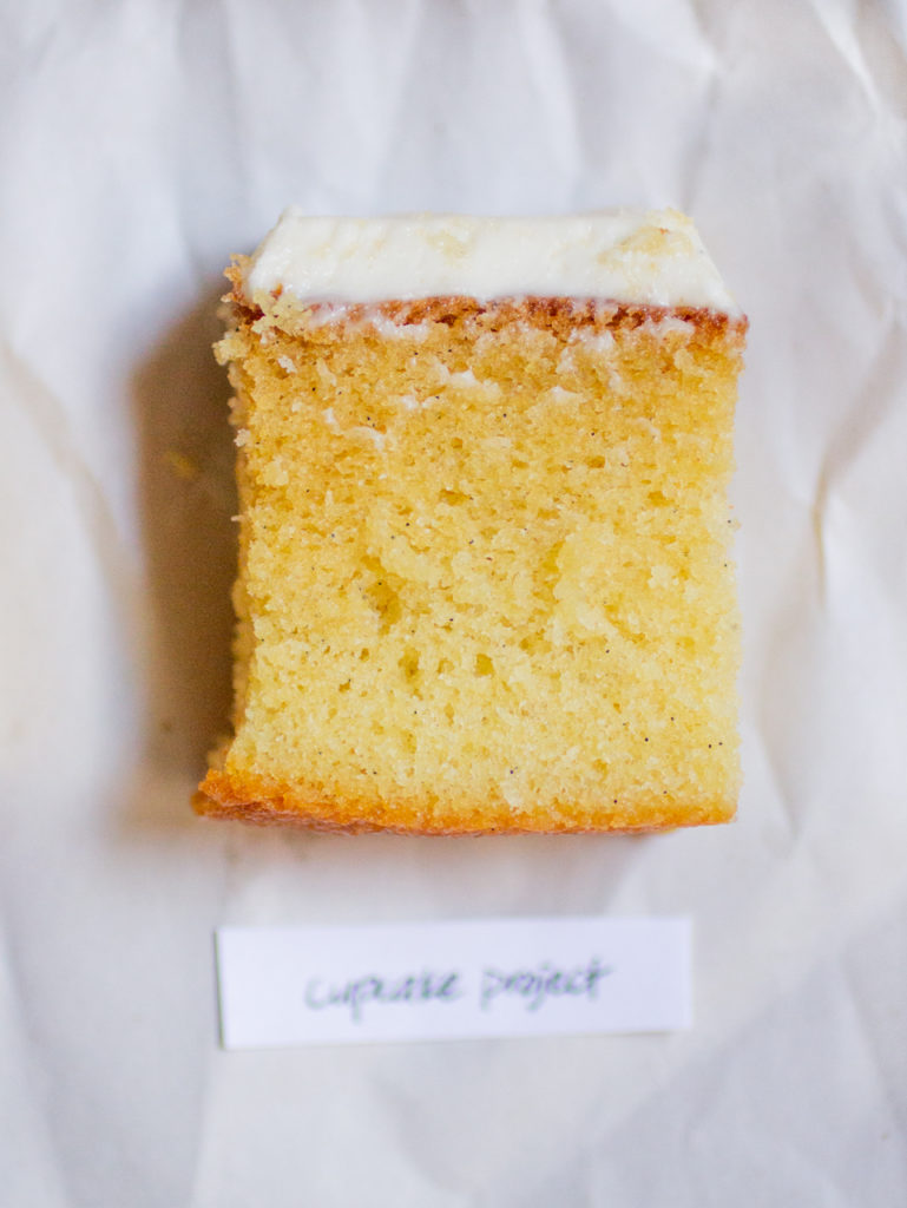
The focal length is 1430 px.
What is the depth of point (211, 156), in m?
0.15
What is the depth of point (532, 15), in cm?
15.5
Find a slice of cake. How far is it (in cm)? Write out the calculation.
Position in the image: (481, 524)
Opposite edges: (475, 828), (486, 220)
Size in the image = √((486 - 475)² + (828 - 220)²) = 608 px
Real size ≈ 6.0 cm
Distance from the camera = focal length × real size / size in the image = 1430 × 6.0 / 608 = 14.1 cm
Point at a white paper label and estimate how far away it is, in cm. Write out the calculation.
Position in the image: (453, 979)
Opposite edges: (221, 987), (689, 972)
Size in the image = √((689 - 221)² + (987 - 972)²) = 468 px
Real size ≈ 5.2 cm
Distance from the camera = focal length × real size / size in the image = 1430 × 5.2 / 468 = 15.9 cm
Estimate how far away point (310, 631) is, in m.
0.14
